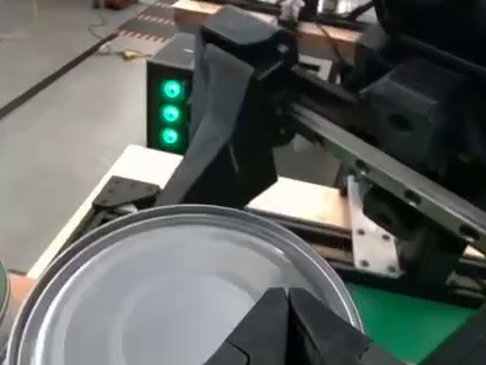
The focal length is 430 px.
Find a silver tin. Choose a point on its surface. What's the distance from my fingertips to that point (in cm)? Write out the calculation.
Where the fingertips would meet: pixel (291, 311), depth ≈ 11.0 cm
Silver tin: pixel (141, 298), depth ≈ 12.1 cm
Forward = object depth − fingertip depth = 12.1 − 11.0 = 1.1 cm
Right of the fingertips ≈ -4.1 cm
Down from the fingertips ≈ -0.2 cm
Total distance = √(forward² + right² + down²) = √(1.1² + (-4.1)² + (-0.2)²) = 4.2 cm
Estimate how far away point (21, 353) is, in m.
0.110
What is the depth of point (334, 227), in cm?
51.8
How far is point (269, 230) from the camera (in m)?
0.131
